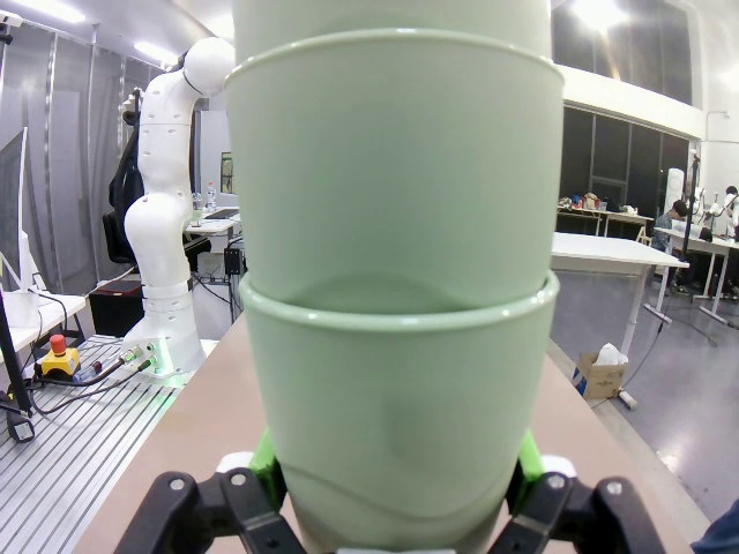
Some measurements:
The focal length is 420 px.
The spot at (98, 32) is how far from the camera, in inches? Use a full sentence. From the lens, the spot at (98, 32) is about 105.9 in away.
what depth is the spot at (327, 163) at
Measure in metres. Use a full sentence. The spot at (327, 163) appears at a camera distance of 0.066 m.
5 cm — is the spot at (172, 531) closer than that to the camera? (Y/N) N
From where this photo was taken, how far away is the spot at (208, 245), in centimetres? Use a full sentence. Looking through the camera, the spot at (208, 245) is about 254.6 cm away.
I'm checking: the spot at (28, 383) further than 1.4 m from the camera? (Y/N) N
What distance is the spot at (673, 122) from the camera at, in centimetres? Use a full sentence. Looking through the camera, the spot at (673, 122) is about 440.1 cm away.
